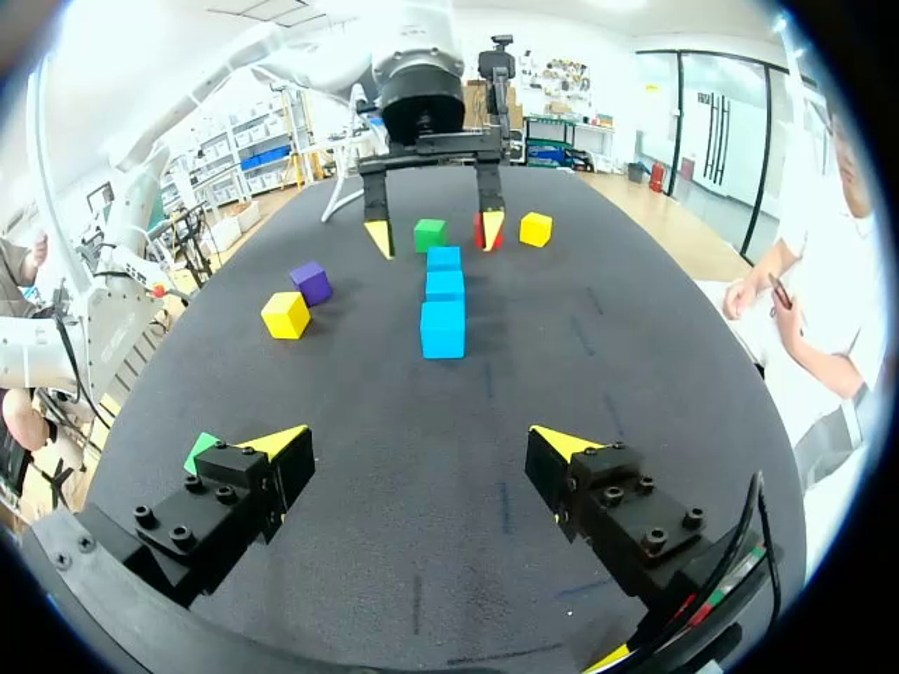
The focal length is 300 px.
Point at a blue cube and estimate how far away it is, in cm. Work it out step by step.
Location: (441, 316)
Opposite edges: (442, 302), (442, 358)
Span in pixels = 358 − 302 = 56 px
Real span ≈ 4.1 cm
Distance from the camera = focal length × real span ÷ span in pixels = 300 × 4.1 ÷ 56 = 22.0 cm
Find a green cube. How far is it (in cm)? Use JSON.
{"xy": [429, 230], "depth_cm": 31.5}
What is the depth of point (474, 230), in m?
0.371
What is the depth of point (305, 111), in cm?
309.3
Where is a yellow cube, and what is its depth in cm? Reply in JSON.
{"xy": [285, 315], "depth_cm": 22.6}
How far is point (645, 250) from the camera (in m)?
0.321
